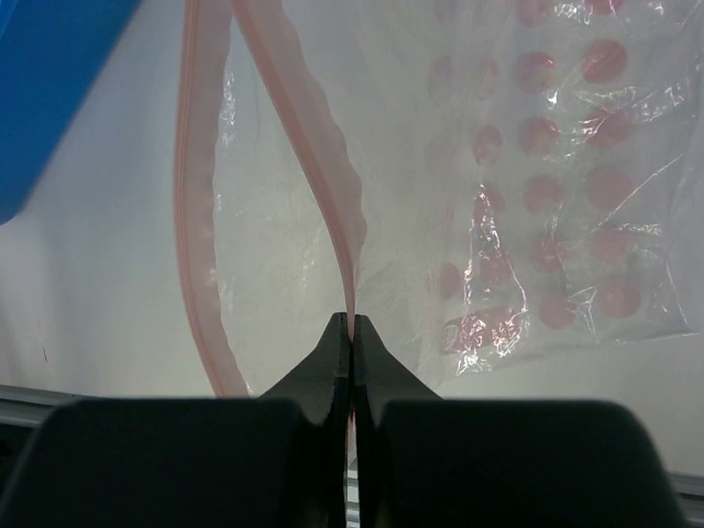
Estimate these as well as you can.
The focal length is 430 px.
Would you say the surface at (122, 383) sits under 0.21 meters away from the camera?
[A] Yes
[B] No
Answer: B
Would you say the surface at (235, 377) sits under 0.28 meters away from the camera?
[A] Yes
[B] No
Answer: B
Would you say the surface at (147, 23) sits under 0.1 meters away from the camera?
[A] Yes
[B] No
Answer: B
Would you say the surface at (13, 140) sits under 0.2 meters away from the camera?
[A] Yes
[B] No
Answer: B
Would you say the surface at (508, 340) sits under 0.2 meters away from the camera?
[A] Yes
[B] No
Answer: B
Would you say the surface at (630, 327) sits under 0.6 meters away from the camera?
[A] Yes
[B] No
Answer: A
